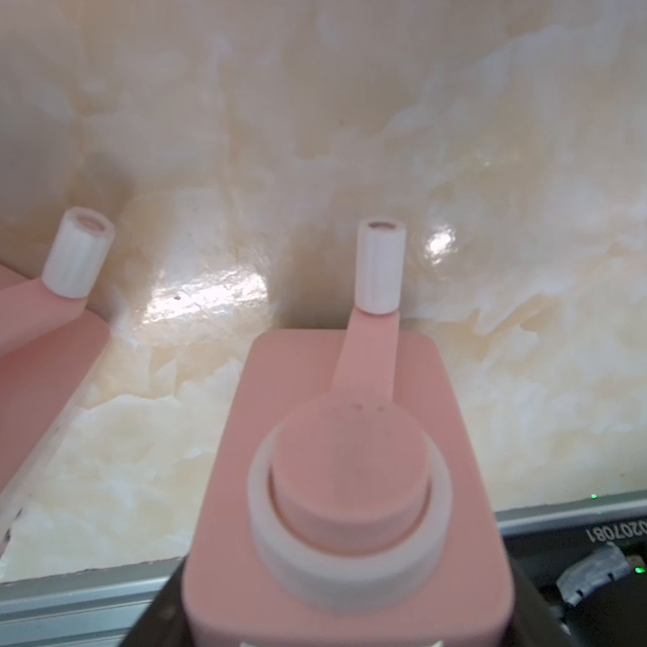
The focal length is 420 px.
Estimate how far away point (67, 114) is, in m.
0.10
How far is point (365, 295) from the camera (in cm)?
10.2
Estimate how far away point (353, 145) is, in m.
0.11
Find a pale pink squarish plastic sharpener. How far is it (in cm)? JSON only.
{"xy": [402, 572], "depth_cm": 6.1}
